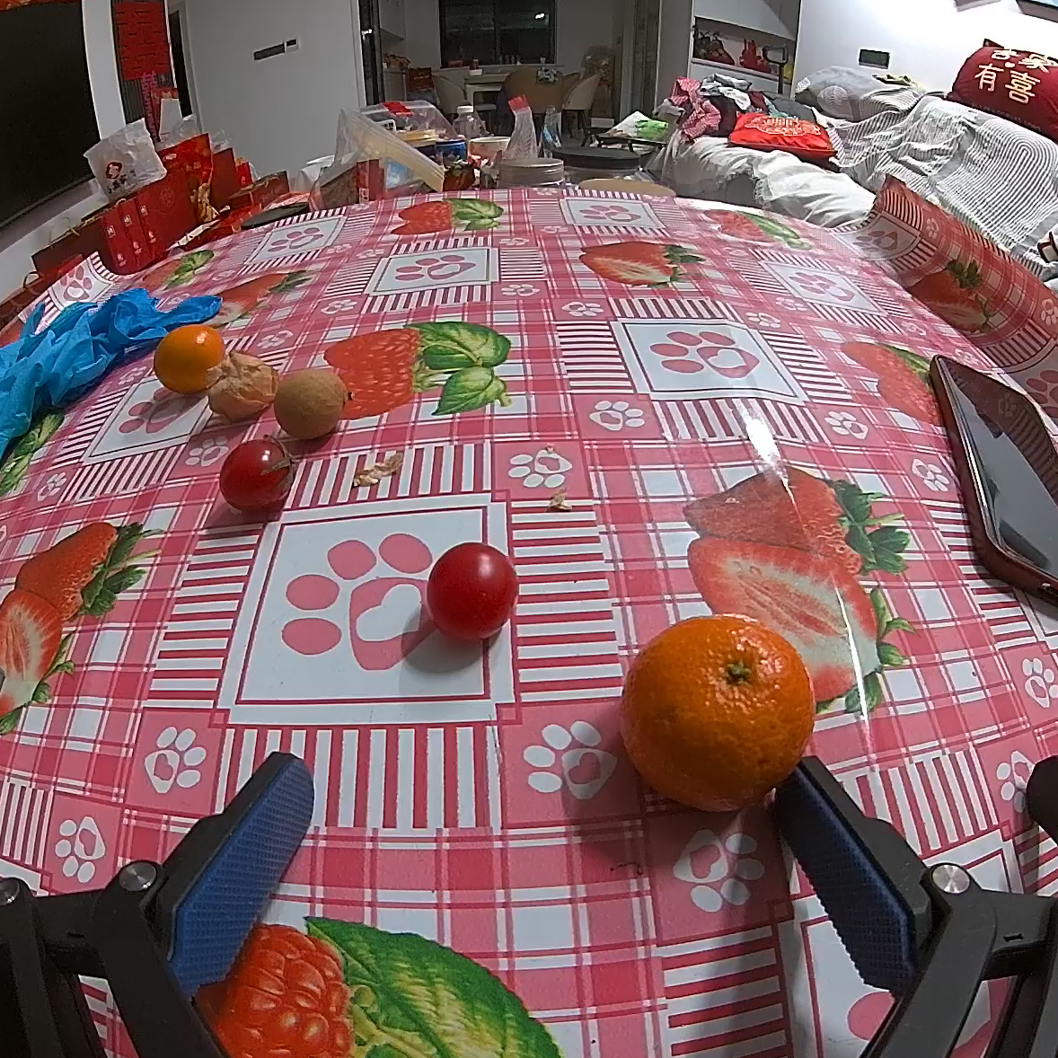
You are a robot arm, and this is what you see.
Operator: After rotating this photo by 360 degrees, is the cherry tomato seen at 473,580 to the right or left of the mandarin seen at 718,709?
Robot: Left
Operator: From the camera's view, the space between the small brown round fruit seen at 309,401 and the mandarin seen at 718,709 lies on which side of the small brown round fruit seen at 309,401, right or left?
Robot: Right
Operator: Suppose a detector swapped the horizontal pixel positions of the cherry tomato seen at 473,580 and the small brown round fruit seen at 309,401, with x growing rightward. Would the x-value it gives the small brown round fruit seen at 309,401 be too large or too small?
Robot: Too large
Operator: If the photo is revealed on screen with a downward wipe, which of the mandarin seen at 718,709 or the small brown round fruit seen at 309,401 shows up first?
Robot: The small brown round fruit
